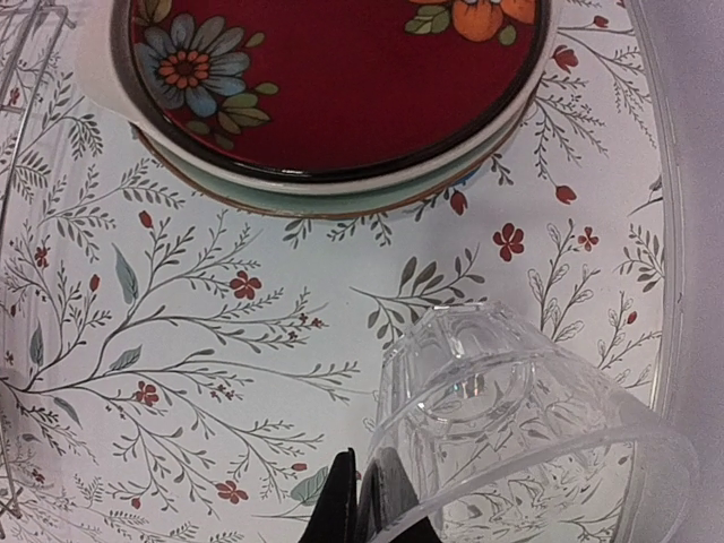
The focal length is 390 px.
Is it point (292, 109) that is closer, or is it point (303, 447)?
point (292, 109)

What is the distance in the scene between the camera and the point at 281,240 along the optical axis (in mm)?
175

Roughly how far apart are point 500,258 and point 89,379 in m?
0.240

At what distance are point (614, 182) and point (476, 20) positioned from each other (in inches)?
4.49

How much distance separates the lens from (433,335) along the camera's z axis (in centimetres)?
17.7

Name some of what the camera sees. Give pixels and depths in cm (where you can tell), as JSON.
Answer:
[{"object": "glass", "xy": [498, 430]}, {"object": "tablecloth", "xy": [226, 339], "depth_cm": 18.1}]

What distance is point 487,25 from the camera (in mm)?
119

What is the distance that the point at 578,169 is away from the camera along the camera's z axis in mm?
170

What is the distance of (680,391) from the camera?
18.4 cm

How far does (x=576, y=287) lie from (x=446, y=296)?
70 millimetres

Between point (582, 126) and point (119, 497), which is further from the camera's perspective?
point (119, 497)

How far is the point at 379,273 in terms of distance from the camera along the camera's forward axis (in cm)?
17.7

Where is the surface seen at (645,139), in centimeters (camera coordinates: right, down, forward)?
(15.7, -7.2, 16.8)

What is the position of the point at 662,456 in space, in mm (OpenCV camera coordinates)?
(201, 126, 184)

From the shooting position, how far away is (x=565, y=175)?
17.1 cm

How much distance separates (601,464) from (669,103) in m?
0.226

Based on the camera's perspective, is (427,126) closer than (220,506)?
Yes

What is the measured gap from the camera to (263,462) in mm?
190
